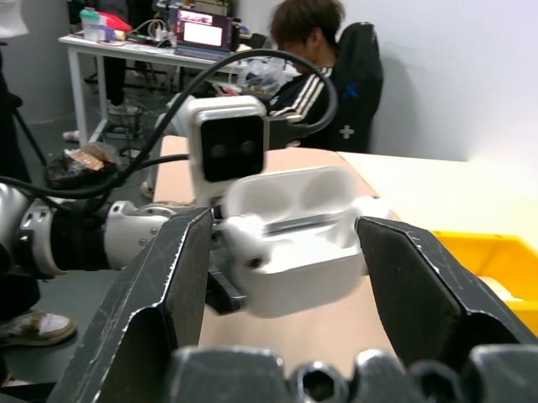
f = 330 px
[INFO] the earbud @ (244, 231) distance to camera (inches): 5.1
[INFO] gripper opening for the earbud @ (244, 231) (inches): 0.6
